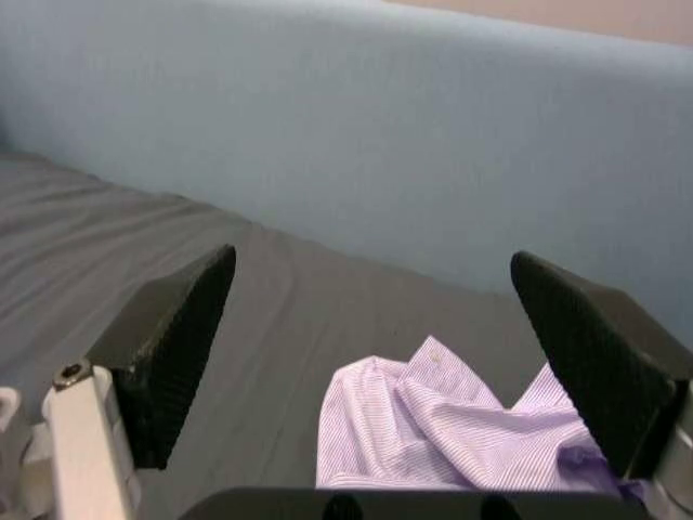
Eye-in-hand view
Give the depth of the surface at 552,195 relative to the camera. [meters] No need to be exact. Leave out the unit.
0.63
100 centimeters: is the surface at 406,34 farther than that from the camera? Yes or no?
No.
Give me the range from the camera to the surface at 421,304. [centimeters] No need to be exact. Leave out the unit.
55
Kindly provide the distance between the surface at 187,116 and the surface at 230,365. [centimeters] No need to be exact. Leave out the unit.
50
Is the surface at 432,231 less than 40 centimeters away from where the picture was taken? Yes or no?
No.
